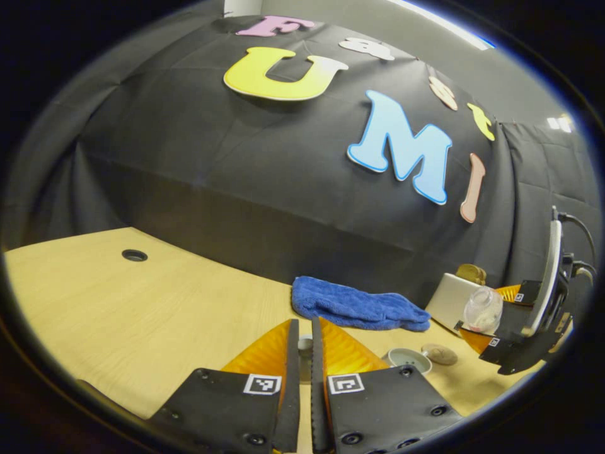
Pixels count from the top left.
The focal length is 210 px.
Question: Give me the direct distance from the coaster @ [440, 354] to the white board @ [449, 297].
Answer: The distance is about 28.0 cm.

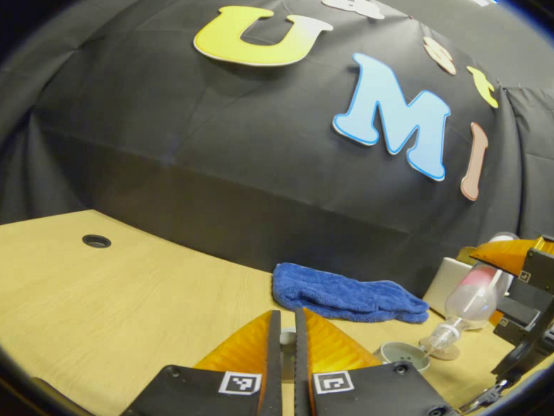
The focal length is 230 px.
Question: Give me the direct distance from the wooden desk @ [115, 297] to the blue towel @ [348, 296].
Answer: The distance is about 38.2 cm.

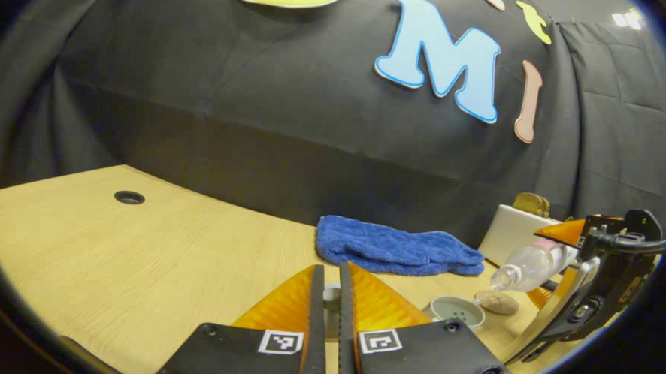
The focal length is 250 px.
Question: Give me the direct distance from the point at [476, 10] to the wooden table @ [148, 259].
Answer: The distance is about 100.1 cm.

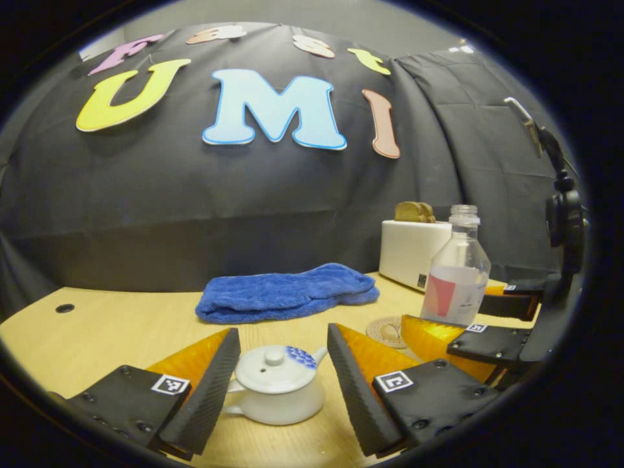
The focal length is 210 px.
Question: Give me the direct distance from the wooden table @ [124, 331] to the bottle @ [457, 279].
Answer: The distance is about 44.0 cm.

